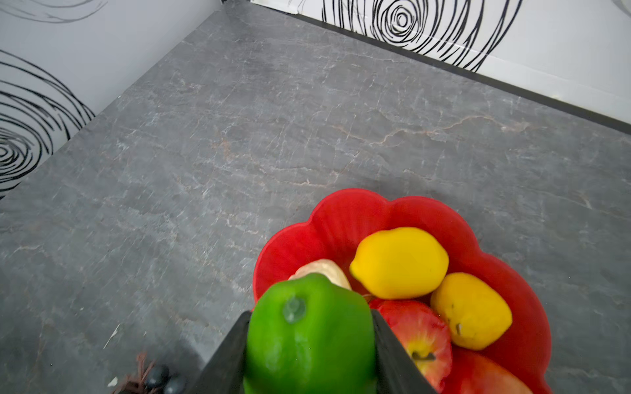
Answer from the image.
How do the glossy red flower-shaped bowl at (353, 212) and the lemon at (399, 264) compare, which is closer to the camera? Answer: the lemon
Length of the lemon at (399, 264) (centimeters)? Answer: 8.5 cm
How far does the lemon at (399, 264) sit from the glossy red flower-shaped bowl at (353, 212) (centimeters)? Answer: 6.9 cm
